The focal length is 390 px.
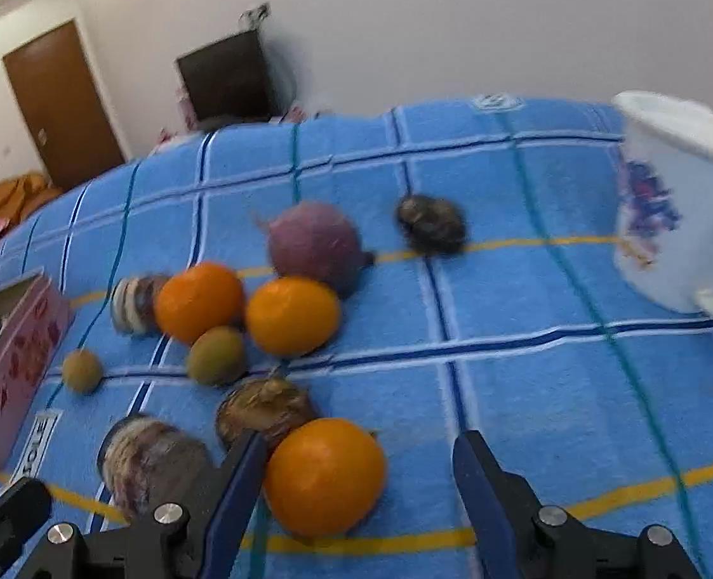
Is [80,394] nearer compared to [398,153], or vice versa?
[80,394]

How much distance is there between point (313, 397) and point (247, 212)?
0.527 ft

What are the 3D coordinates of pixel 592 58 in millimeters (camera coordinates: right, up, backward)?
(613, 640, -761)

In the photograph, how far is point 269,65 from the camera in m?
1.582

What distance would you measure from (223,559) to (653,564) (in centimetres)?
8.8

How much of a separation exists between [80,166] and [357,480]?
4.533m

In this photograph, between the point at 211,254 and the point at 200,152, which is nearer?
the point at 211,254

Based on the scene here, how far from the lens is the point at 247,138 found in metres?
0.288

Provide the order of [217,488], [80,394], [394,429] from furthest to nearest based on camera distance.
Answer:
[80,394]
[394,429]
[217,488]

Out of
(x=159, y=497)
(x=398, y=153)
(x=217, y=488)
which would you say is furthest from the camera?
(x=398, y=153)

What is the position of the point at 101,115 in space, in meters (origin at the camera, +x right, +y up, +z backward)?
(-2.696, 1.969, -3.227)

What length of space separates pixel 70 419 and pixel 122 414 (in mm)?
43

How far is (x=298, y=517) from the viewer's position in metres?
0.099

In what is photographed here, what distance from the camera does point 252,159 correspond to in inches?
11.01

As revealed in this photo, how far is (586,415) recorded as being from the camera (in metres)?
0.125

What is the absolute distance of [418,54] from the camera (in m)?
1.123

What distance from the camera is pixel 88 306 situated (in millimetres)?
257

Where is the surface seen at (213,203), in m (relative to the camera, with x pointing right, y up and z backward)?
(-0.106, 0.066, -0.275)

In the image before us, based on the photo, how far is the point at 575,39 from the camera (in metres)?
0.762

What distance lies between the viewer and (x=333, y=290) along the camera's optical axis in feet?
0.636

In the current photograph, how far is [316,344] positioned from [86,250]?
25.9 centimetres

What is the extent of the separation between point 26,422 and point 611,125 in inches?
18.37

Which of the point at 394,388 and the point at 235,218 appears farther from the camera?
the point at 235,218
